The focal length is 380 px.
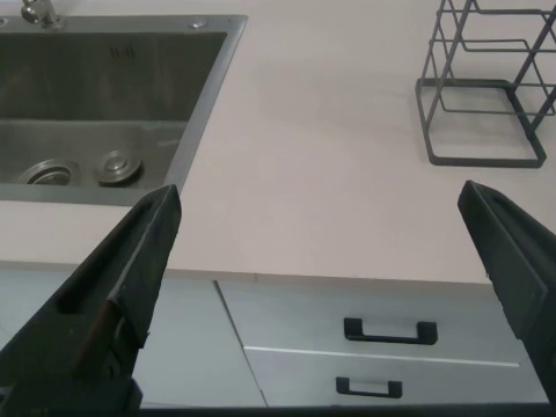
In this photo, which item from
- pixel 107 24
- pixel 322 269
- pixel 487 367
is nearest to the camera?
pixel 322 269

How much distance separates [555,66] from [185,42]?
572 millimetres

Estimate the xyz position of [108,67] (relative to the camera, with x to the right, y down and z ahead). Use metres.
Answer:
(-0.303, -0.252, 0.690)

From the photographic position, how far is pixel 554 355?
82 millimetres

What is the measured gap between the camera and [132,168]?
0.67 m

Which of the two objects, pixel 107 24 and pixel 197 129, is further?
pixel 107 24

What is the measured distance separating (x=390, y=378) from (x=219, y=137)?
1.492 ft

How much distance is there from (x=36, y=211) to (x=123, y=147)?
0.35 meters

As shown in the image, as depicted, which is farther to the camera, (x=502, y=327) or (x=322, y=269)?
(x=502, y=327)

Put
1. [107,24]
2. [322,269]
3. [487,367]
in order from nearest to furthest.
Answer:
[322,269] → [487,367] → [107,24]

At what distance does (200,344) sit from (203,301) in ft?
0.50

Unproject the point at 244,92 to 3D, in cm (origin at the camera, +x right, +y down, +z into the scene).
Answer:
(-4.4, -15.4, 50.6)

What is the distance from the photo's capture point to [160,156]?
27.47 inches

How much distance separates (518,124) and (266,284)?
1.168 ft

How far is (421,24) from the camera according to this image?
62.9 cm

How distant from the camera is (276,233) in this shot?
0.35m

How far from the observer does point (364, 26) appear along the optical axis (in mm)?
628

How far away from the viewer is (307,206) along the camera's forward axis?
1.211ft

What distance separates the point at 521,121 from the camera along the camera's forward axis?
437 millimetres

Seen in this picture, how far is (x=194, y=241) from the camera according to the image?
0.35 metres

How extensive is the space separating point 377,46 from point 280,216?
36.6cm

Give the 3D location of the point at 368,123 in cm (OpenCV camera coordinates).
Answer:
(10.9, -10.2, 45.1)
